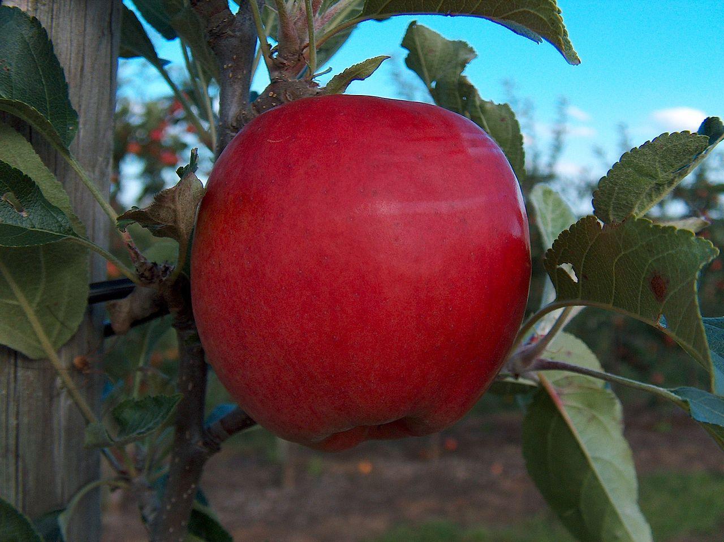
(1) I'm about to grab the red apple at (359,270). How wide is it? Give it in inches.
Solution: I'd put it at 3.2 inches.
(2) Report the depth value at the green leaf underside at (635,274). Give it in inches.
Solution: About 8.5 inches.
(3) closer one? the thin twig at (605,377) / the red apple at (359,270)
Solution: The red apple.
